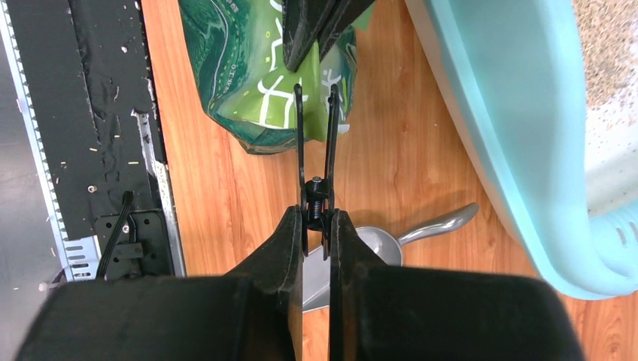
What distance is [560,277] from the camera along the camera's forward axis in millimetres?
303

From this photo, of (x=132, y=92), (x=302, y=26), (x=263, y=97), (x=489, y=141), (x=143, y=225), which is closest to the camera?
(x=302, y=26)

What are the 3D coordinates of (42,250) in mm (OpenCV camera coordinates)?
(-299, 79, 349)

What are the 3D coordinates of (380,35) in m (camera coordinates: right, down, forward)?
(0.068, -0.150, 0.338)

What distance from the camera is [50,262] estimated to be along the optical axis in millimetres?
353

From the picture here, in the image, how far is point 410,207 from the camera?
379 mm

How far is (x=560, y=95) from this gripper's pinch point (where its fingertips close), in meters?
0.189

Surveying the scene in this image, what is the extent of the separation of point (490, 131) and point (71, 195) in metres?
0.416

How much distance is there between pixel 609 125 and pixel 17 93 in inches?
25.28

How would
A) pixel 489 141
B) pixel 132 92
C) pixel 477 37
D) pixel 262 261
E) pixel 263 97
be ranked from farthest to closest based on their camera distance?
pixel 132 92, pixel 489 141, pixel 477 37, pixel 263 97, pixel 262 261

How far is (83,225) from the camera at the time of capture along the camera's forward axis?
34.6cm

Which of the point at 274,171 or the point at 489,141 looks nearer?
the point at 489,141

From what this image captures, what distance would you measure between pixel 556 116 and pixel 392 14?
0.194 meters

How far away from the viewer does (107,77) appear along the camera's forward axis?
1.055 ft

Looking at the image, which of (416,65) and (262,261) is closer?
(262,261)

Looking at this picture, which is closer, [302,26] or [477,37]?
[302,26]

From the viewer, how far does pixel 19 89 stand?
1.035 feet

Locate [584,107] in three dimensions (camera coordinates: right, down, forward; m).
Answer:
(0.177, -0.047, 0.210)

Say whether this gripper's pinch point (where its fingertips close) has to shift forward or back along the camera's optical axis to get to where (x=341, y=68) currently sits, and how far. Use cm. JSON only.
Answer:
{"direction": "forward", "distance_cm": 4.9}

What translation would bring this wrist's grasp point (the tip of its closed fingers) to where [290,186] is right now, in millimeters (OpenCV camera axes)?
(-22, -10, 213)

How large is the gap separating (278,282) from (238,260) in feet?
1.059

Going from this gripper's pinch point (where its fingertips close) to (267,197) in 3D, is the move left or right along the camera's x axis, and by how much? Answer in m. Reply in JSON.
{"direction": "left", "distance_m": 0.048}

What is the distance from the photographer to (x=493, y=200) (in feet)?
1.077

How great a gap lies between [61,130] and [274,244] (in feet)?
1.118

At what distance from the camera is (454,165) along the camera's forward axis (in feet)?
1.223

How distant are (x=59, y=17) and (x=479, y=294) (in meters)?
0.413

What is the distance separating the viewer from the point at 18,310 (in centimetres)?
35.9
